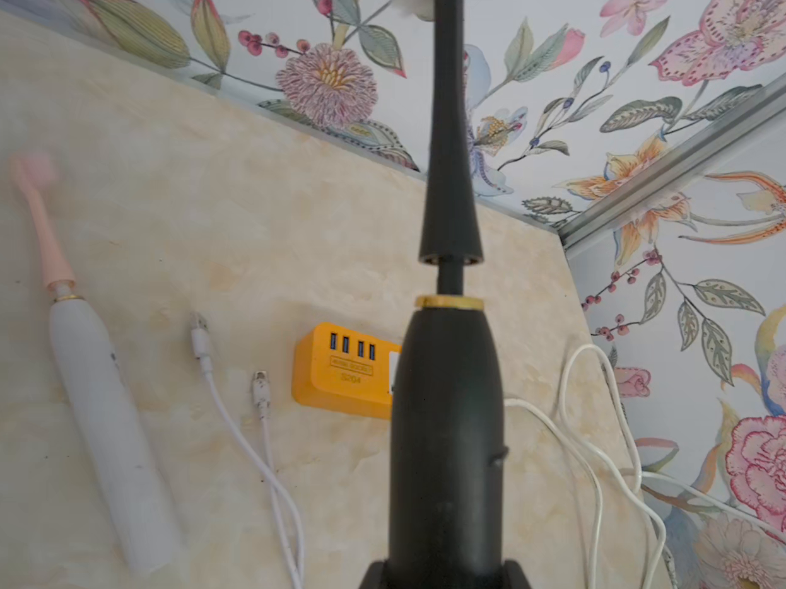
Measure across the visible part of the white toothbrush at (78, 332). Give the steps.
Actual size ≈ 22.4 cm
Edge pixels: (16, 156), (161, 565)
Apparent size = √((161 - 16)² + (565 - 156)²) = 434 px
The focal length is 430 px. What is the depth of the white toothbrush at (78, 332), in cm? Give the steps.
Depth = focal length · actual size / apparent size = 430 · 22.4 / 434 = 22.2 cm
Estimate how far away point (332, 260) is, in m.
0.363
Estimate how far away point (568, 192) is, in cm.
65.3
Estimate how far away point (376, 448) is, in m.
0.327
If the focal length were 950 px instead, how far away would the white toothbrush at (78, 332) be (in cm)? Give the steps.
Depth = focal length · actual size / apparent size = 950 · 22.4 / 434 = 49.0 cm
